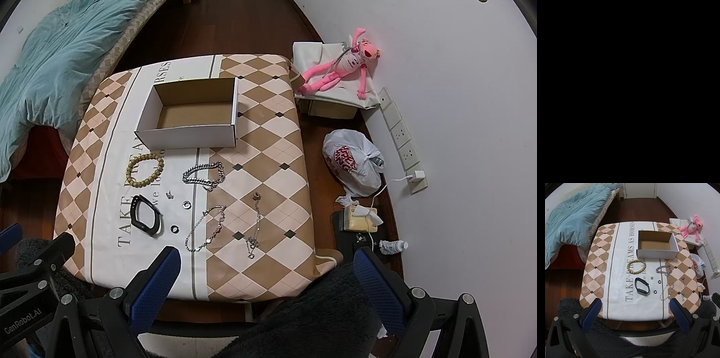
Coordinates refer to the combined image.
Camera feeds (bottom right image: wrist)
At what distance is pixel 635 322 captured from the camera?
2.068ft

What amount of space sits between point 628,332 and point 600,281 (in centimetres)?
26.6

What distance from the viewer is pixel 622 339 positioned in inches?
9.55

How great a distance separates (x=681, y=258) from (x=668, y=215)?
1.403 meters

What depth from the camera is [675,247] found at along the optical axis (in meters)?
0.326

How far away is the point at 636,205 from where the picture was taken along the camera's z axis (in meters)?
1.426

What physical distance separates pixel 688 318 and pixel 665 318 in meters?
0.275

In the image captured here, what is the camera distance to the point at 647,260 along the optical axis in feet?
1.219

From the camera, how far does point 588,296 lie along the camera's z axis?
1.057 ft

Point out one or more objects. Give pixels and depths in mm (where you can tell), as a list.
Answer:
- thin silver chain (667,290)
- teal quilt (567,227)
- wooden bead bracelet (636,266)
- table (596,258): 395 mm
- pendant necklace (683,296)
- small clip (651,278): 337 mm

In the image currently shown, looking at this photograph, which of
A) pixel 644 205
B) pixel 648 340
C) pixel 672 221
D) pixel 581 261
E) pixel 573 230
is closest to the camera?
pixel 648 340

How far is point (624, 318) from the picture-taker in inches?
11.13

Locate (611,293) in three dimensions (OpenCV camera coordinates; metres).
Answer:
(-0.088, 0.095, 0.323)

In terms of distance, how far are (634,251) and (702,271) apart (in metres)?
0.770

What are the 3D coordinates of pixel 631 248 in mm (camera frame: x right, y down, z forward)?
(-5, -112, 403)

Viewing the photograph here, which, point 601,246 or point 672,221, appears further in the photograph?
point 672,221

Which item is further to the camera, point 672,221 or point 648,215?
point 648,215

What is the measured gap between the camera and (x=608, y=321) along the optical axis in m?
0.641
